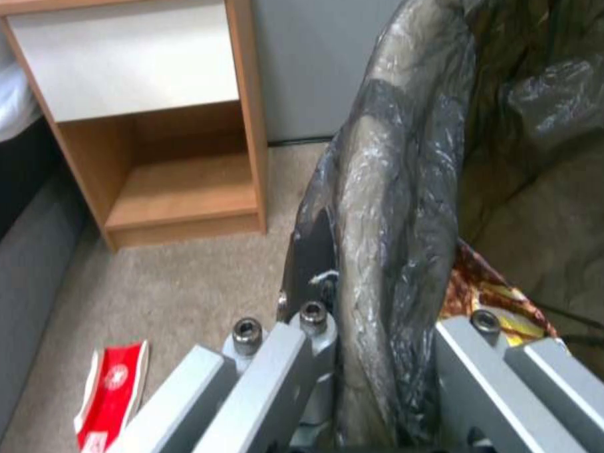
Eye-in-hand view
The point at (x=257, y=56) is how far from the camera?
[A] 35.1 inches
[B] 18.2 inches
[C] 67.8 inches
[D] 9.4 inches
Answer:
A
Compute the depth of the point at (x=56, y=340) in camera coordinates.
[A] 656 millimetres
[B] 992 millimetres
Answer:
A
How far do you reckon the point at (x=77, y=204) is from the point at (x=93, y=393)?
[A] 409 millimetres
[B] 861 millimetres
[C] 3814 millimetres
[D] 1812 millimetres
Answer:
A
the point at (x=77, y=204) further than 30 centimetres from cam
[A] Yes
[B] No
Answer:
A
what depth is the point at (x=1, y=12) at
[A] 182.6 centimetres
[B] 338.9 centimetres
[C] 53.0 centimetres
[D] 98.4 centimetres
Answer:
C
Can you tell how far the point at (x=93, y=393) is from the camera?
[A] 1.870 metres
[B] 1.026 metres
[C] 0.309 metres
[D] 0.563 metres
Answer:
D
